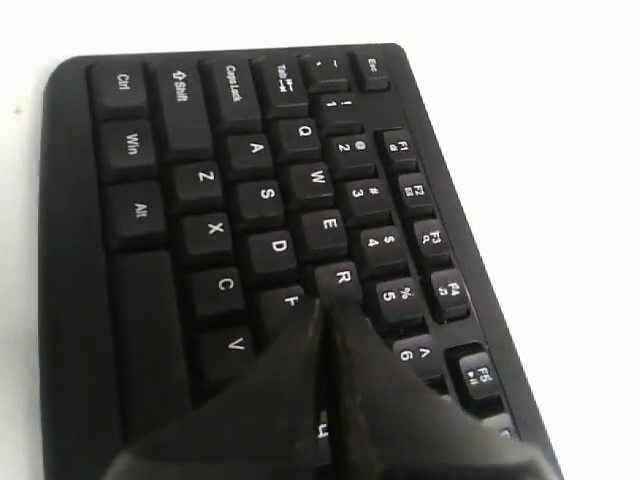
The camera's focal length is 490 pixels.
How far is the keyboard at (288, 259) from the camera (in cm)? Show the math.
Physical span: about 14.6 cm
Endpoints: (40, 267), (479, 254)
Span in pixels = sqrt((479 - 40)^2 + (267 - 254)^2) = 439 px
Distance from the camera = focal length * physical span / span in pixels = 490 * 14.6 / 439 = 16.3 cm
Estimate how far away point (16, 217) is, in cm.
16.4
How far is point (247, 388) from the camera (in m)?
0.074
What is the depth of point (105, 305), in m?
0.146
